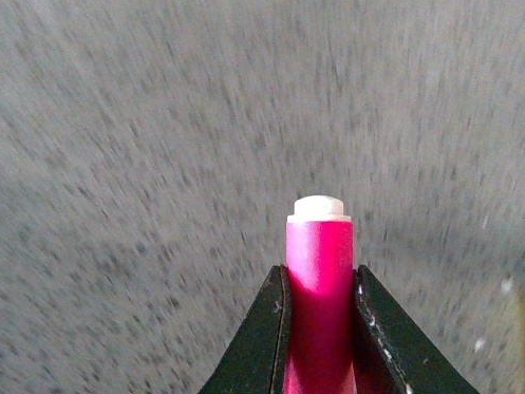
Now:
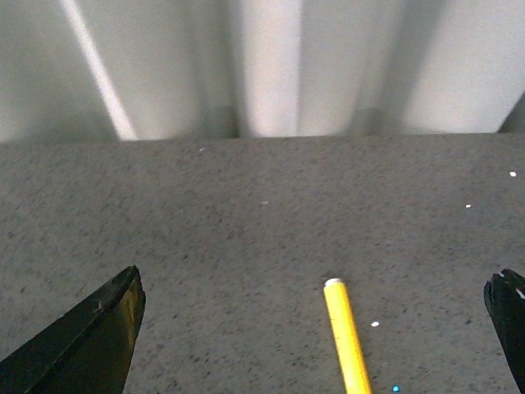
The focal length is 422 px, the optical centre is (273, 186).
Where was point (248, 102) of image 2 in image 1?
out of view
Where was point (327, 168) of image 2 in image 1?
out of view
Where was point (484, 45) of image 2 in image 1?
out of view
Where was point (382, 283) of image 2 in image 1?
out of view
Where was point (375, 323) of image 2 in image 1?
out of view
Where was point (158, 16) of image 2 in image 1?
out of view
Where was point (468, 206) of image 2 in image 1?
out of view
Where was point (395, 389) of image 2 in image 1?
out of view
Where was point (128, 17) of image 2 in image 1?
out of view
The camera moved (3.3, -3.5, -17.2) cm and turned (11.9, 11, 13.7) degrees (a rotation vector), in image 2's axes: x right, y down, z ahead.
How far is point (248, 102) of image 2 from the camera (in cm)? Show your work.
Same point in image 1: out of view, so can't triangulate
Depth by eye ~ 39.7 cm
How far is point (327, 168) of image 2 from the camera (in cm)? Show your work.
Same point in image 1: out of view, so can't triangulate
Depth by eye ~ 39.9 cm
